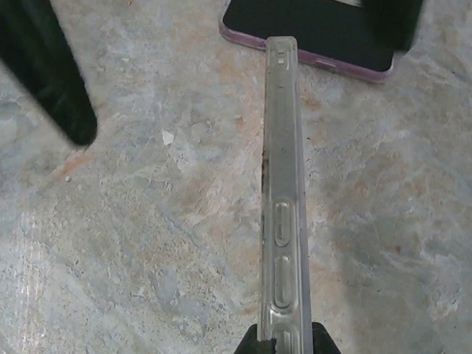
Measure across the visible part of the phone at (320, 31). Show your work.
Actual size ≈ 14.7 cm
Edges: (228, 3), (393, 54)
Apparent size = √((393 − 228)² + (54 − 3)²) = 173 px
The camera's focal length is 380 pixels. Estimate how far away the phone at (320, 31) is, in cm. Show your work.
Depth = focal length × actual size ÷ apparent size = 380 × 14.7 ÷ 173 = 32.3 cm
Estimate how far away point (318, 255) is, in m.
0.266
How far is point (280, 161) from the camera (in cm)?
9.8
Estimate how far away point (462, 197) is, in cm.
30.0
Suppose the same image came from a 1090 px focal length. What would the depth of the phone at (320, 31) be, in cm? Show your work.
Depth = focal length × actual size ÷ apparent size = 1090 × 14.7 ÷ 173 = 92.6 cm
